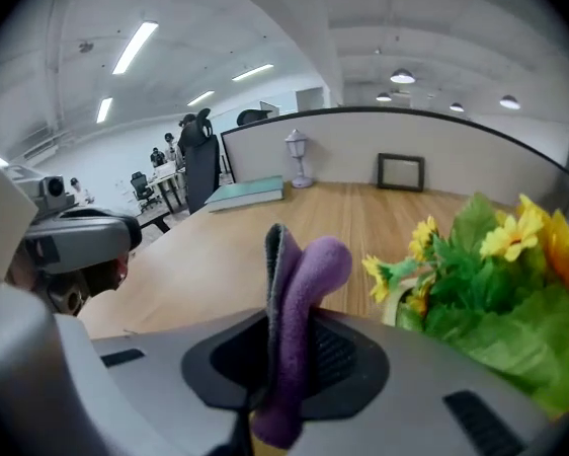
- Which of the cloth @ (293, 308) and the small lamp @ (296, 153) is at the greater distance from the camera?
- the small lamp
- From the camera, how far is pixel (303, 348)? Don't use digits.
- eight centimetres
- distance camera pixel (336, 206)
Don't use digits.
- thirty-seven centimetres
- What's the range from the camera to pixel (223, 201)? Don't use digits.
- forty-five centimetres
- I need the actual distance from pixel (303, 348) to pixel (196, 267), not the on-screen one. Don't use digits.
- twenty-five centimetres
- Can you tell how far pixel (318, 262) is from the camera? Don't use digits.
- ten centimetres
